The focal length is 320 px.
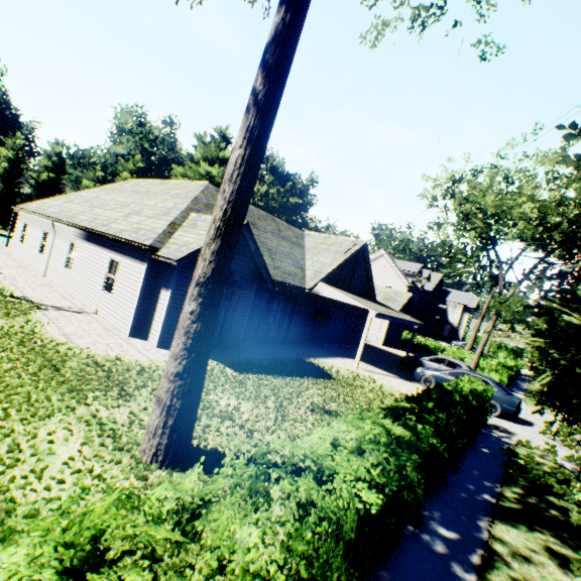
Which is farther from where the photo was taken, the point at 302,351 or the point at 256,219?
the point at 256,219

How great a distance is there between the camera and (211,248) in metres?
5.24

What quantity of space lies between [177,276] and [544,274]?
10.1m

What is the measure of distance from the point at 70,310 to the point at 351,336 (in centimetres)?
1938

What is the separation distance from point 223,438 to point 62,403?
10.7 ft

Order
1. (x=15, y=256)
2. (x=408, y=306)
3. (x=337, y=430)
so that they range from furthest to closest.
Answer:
1. (x=408, y=306)
2. (x=15, y=256)
3. (x=337, y=430)

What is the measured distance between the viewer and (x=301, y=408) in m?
9.66

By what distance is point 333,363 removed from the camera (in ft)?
56.8

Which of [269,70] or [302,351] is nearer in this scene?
[269,70]

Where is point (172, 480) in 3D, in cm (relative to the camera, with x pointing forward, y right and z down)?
(498, -185, 299)

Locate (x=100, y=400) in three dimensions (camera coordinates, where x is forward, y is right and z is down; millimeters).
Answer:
(6750, -4075, 2365)

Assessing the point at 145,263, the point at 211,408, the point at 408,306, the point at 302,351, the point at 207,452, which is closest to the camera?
the point at 207,452

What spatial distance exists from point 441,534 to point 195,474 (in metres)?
5.37

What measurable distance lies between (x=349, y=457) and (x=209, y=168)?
5226cm

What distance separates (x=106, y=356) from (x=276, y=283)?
918 cm

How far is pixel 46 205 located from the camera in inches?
856

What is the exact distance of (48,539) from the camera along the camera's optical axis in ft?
5.85

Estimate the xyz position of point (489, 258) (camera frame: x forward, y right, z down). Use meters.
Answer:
(37.83, 22.75, -3.62)

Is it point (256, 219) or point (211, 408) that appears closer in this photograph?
point (211, 408)

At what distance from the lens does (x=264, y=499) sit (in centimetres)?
350

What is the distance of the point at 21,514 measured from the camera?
148 inches

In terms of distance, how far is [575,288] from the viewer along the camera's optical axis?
4.14 meters

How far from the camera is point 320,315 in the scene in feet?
68.9
